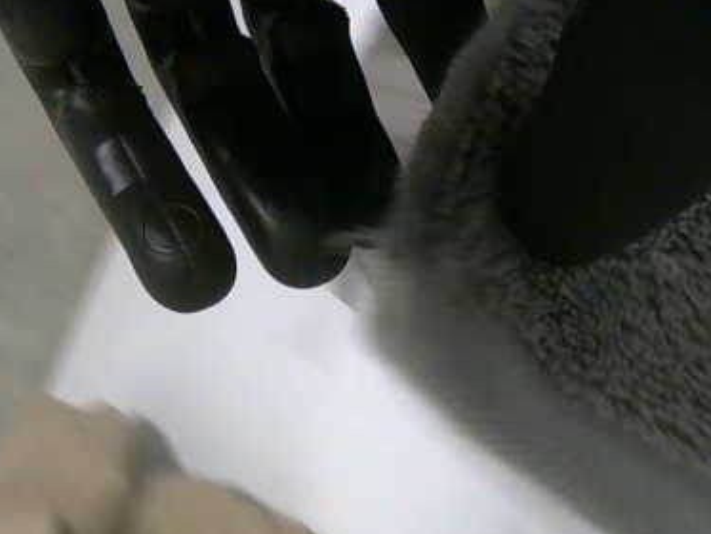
Depth to pixel (197, 361), please. (Unit: inches) Just the number.
17.2
Depth to pixel (652, 523), please. (Unit: inches) Just the number.
7.4
Depth to pixel (50, 412), please. (Unit: inches) Just the number.
15.0
Depth to pixel (481, 443), please. (Unit: inches) Just the number.
9.5
Depth to pixel (313, 376), please. (Unit: inches) Just the number.
13.0
Depth to pixel (143, 409), please. (Unit: inches) Just the number.
18.8
